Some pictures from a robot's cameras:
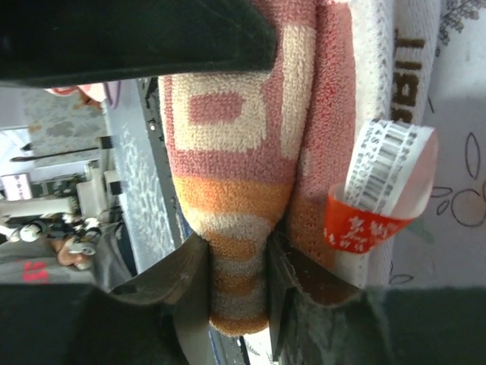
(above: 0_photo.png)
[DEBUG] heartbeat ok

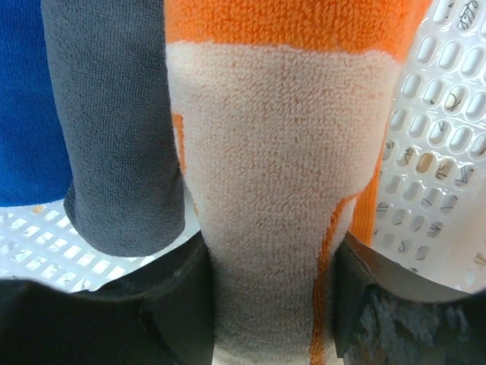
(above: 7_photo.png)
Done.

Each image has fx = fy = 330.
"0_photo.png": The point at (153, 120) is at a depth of thirty-four centimetres.
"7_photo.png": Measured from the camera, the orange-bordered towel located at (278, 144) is eight centimetres away.
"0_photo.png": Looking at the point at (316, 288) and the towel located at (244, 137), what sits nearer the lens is the point at (316, 288).
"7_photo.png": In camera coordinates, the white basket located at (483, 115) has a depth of thirteen centimetres.
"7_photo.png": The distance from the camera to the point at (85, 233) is eighteen centimetres.
